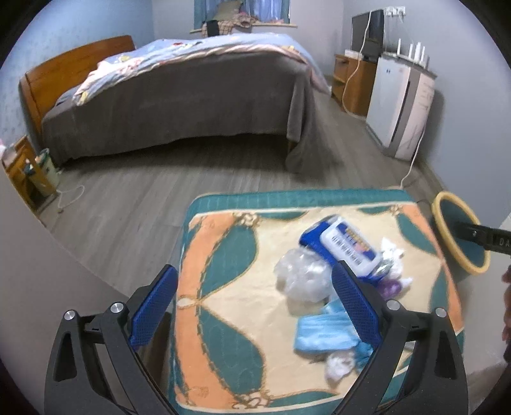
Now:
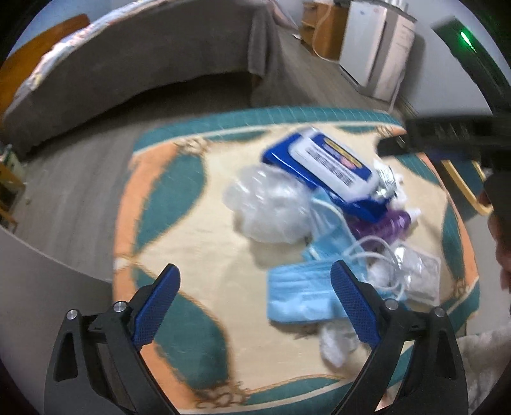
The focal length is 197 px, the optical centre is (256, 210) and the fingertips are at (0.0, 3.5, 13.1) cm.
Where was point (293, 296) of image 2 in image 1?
[312, 334]
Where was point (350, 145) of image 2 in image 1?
[365, 228]
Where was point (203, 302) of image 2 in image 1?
[250, 335]
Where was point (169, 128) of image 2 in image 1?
[226, 197]
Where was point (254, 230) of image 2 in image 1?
[291, 292]
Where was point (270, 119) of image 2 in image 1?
[307, 202]
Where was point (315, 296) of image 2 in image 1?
[326, 335]
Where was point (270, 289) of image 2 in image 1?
[297, 330]
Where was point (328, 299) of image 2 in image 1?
[335, 338]
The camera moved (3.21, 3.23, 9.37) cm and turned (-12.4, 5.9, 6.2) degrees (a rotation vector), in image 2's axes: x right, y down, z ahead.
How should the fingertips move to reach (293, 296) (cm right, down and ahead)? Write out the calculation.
Match in image 1: (312, 334)
Lens distortion: too large to triangulate
Depth ≈ 13.8 cm
Right of the camera ≈ 2.9 cm
Down from the camera ≈ 6.5 cm
From the fingertips = (right, down, depth) - fingertips = (2.9, 6.5, 13.8) - (0.0, 3.5, 13.1) = (2.9, 3.0, 0.7) cm
Between the fingers? no
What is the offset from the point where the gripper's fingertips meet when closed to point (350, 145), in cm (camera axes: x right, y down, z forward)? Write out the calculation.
Match in image 1: (365, 228)
Lens distortion: too large to triangulate
Depth ≈ 26.4 cm
Right of the camera ≈ 14.4 cm
Down from the camera ≈ -10.1 cm
From the fingertips = (right, down, depth) - fingertips = (14.4, -10.1, 26.4) - (0.0, 3.5, 13.1) = (14.4, -13.6, 13.3) cm
Between the fingers? no
